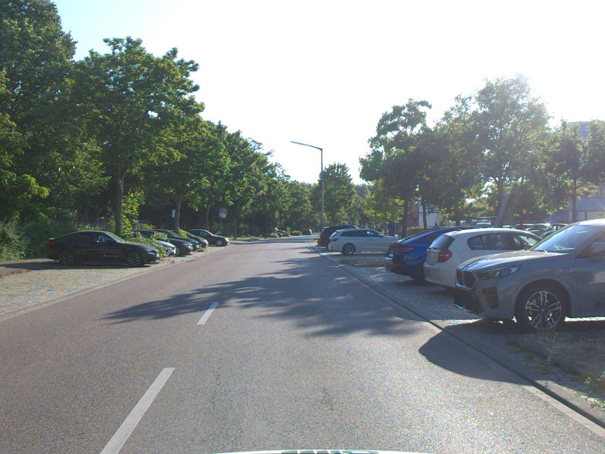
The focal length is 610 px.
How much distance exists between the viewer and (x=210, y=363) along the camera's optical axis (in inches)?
272

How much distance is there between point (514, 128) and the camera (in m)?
27.9

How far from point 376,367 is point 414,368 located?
0.44 meters

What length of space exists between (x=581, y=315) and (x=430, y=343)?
2.24 metres

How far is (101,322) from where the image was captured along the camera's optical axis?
1028cm

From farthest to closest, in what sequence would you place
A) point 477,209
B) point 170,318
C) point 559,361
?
point 477,209
point 170,318
point 559,361

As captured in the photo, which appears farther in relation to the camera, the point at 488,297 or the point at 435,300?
the point at 435,300

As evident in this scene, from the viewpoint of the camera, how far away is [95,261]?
86.0ft

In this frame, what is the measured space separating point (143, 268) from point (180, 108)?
724 centimetres

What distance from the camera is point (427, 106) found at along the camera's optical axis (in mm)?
26300

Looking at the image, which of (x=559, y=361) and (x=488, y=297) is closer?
(x=559, y=361)

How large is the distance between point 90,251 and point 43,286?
897cm

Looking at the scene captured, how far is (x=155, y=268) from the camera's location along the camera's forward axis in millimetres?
27043

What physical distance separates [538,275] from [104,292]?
1130 centimetres

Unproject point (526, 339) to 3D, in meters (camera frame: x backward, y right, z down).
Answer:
(-7.91, 2.88, 1.39)

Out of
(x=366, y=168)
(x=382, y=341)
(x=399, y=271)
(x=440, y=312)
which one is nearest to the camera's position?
(x=382, y=341)

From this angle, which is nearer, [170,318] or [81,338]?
[81,338]

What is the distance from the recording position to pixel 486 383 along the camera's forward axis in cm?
616

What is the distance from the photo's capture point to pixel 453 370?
6.72 m

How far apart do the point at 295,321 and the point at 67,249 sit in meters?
18.8

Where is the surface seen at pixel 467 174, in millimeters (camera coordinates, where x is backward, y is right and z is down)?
(-30636, 8288, -2481)

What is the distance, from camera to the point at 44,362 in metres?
7.32

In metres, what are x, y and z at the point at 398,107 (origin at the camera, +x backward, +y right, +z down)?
(-25.54, 4.01, -4.77)
